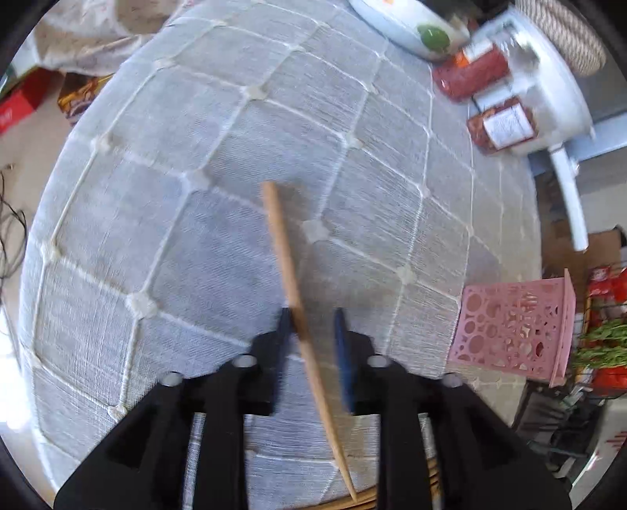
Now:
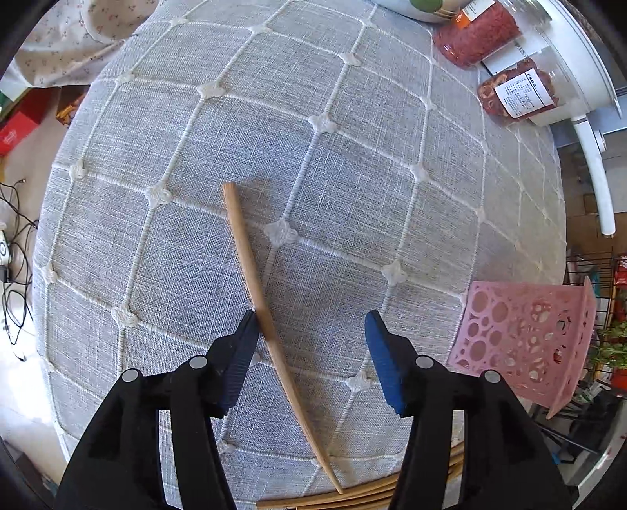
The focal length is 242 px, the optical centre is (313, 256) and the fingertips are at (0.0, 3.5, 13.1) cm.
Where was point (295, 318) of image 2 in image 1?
[325, 312]
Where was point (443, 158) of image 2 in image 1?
[441, 179]
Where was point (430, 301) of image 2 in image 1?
[434, 301]
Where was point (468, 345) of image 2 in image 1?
[466, 341]
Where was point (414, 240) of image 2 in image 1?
[421, 247]
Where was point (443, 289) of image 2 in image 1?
[443, 292]
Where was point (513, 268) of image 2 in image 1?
[497, 279]
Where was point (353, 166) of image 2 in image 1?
[374, 180]
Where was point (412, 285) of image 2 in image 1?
[420, 286]
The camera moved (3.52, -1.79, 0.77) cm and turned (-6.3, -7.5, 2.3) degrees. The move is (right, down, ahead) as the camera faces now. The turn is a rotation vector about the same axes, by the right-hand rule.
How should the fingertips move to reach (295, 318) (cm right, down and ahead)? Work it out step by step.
In image 1: (325, 312)
Lens distortion: small
Corrected for the turn = (325, 312) rotated by (6.3, 7.5, -2.3) degrees = (358, 284)
Parallax in x = 358 − 295 = 63 px
Pixels from centre = 358 − 313 = 45 px
Depth = (focal length × move right − pixels from centre × move ahead) / parallax = (242 × 3.52 − 45 × 0.77) / 63 = (851.84 − 34.65) / 63 = 817.19 / 63 = 13.0 cm
Right of the camera = (x − centre x) × depth / focal length = (295 − 313) × 13.0 / 242 = -1.0 cm
Down from the camera = (y − centre y) × depth / focal length = (318 − 256) × 13.0 / 242 = 3.3 cm
From the fingertips = (right, down, depth) − fingertips = (-1.0, 3.3, 13.0) − (0.0, 3.5, 13.1) = (-1.0, -0.2, -0.1) cm
Between the fingers? yes
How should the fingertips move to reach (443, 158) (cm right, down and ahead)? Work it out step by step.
In image 1: (441, 179)
Lens distortion: large, but it has little effect on this depth
Corrected for the turn = (441, 179) rotated by (6.3, 7.5, -2.3) degrees = (488, 134)
Parallax in x = 488 − 443 = 45 px
Pixels from centre = 488 − 313 = 175 px
Depth = (focal length × move right − pixels from centre × move ahead) / parallax = (242 × 3.52 − 175 × 0.77) / 45 = (851.84 − 134.75) / 45 = 717.09 / 45 = 15.9 cm
Right of the camera ≈ 10.3 cm
Down from the camera ≈ -7.7 cm
From the fingertips = (right, down, depth) − fingertips = (10.3, -7.7, 15.9) − (0.0, 3.5, 13.1) = (10.3, -11.2, 2.8) cm
Between the fingers? no
